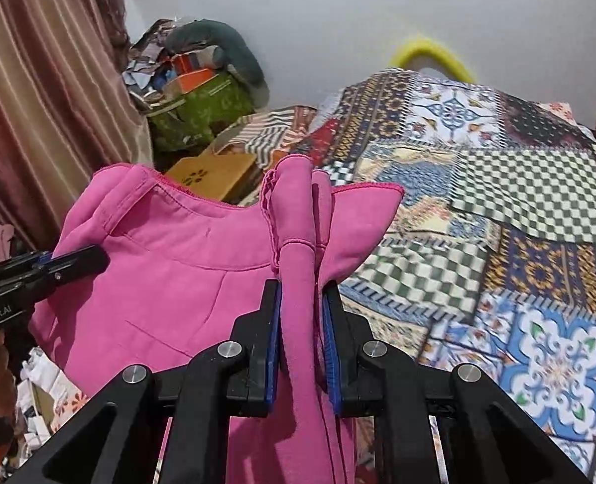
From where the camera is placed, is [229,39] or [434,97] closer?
[434,97]

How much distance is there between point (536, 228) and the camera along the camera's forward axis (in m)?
0.327

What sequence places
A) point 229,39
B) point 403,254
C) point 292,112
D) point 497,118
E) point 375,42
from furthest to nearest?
point 229,39, point 375,42, point 292,112, point 497,118, point 403,254

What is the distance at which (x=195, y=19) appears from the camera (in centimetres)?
139.2

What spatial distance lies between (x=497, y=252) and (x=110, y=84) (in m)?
1.893

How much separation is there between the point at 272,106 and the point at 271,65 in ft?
0.859

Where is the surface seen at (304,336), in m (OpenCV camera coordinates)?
(0.002, 0.032, 0.102)

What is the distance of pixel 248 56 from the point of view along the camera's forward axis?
140.5 centimetres

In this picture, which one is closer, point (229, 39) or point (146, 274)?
point (146, 274)

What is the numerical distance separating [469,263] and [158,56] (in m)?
1.849

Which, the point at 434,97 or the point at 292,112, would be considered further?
the point at 292,112

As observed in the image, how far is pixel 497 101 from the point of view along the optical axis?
1.654 ft

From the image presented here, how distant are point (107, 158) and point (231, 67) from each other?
84.9 centimetres

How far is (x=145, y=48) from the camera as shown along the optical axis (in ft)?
4.613

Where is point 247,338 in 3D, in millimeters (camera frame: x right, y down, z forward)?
(-15, 29, 89)

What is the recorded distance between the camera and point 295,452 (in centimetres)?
8.5

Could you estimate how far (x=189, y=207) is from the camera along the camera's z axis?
0.701 feet

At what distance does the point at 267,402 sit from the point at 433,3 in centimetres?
146.3

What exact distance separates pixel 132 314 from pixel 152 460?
0.445 feet

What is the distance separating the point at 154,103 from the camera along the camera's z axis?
1437mm

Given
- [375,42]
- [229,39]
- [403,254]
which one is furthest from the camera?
[229,39]

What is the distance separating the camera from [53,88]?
3.562 ft

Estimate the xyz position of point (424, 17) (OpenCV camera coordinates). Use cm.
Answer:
(55.8, -95.7, 98.6)
